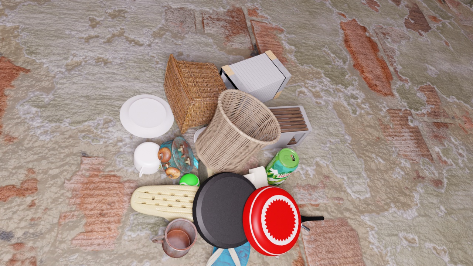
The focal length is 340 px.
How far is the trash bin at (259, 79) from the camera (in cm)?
134.3
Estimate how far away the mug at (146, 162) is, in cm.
109.3
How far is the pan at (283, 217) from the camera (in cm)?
107.4
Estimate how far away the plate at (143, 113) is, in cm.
121.3
